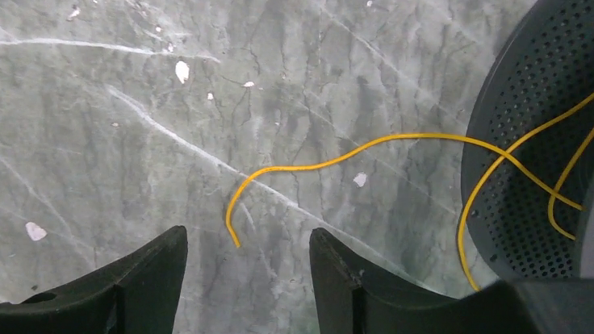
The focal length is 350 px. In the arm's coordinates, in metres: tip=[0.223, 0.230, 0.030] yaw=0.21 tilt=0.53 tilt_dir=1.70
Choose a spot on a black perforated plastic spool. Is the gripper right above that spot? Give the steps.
Black perforated plastic spool: at (541, 80)
Where the gripper would land: (247, 213)
Error right in the image ≈ 0.132 m
Error up in the image ≈ 0.062 m
Image right, in the arm's axes = (cos(yaw), sin(yaw)) = (cos(0.21), sin(0.21)) = (0.978, 0.208)
Image up, in the arm's axes = (-sin(yaw), cos(yaw)) = (-0.208, 0.978)
Move = error right × image right + error up × image up = 0.132 × (0.978, 0.208) + 0.062 × (-0.208, 0.978) = (0.116, 0.088) m
New position = tip + move = (0.223, 0.230) + (0.116, 0.088) = (0.339, 0.318) m
Distance to move = √(0.116² + 0.088²) = 0.146 m
Lined up (within 0.02 m)? 0.146 ≥ 0.02, so no
